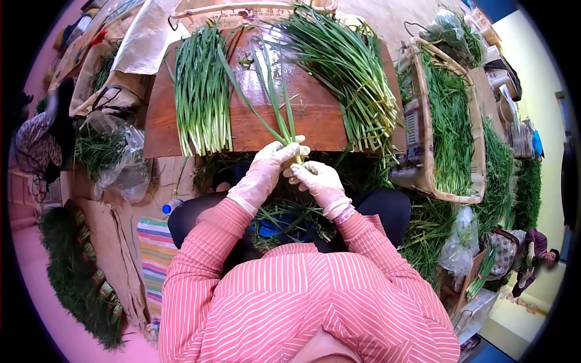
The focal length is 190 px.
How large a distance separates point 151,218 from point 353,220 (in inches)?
35.49

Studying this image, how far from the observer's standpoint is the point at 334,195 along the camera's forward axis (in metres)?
0.325

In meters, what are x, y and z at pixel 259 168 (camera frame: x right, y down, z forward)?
(-0.058, -0.028, 0.321)

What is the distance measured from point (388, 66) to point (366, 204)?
1.469 feet

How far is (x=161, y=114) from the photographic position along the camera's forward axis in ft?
1.361

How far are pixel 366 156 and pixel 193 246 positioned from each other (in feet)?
2.325

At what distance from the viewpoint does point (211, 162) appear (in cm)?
74.8

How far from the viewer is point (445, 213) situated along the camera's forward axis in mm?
784

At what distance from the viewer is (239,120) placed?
1.405ft

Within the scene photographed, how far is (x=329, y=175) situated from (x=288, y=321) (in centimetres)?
26.3

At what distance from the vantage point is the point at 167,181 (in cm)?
75.4

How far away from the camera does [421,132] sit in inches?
20.06

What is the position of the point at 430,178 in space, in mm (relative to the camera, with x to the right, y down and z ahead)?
(434, -18, 466)

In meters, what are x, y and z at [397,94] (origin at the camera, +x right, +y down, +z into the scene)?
(0.313, -0.268, 0.444)

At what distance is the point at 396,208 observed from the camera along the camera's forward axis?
36.4cm

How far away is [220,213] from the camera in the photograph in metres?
0.293

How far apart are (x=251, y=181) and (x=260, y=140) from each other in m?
0.157

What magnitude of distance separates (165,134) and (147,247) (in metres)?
0.706
